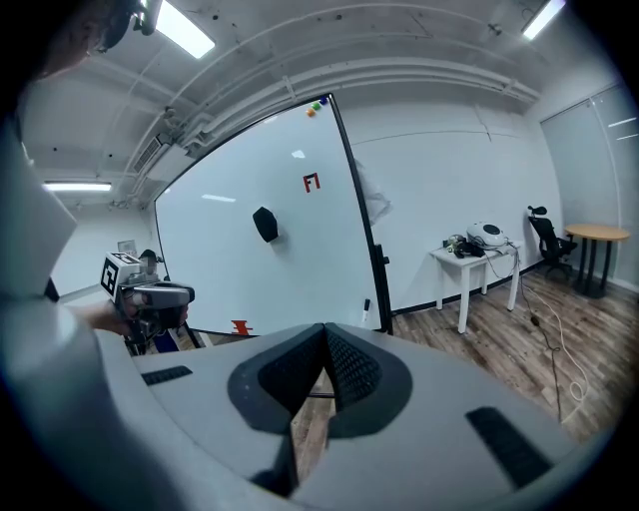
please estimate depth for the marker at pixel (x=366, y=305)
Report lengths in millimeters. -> 492 millimeters.
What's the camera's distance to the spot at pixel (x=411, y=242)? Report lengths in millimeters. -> 1634 millimeters.
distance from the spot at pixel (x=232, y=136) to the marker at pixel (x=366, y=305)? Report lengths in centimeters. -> 87.3 centimeters.
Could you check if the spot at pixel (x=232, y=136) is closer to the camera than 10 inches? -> Nope.
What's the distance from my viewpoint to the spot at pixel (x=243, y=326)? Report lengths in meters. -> 0.632 meters.
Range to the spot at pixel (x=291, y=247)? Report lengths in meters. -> 0.522 meters.
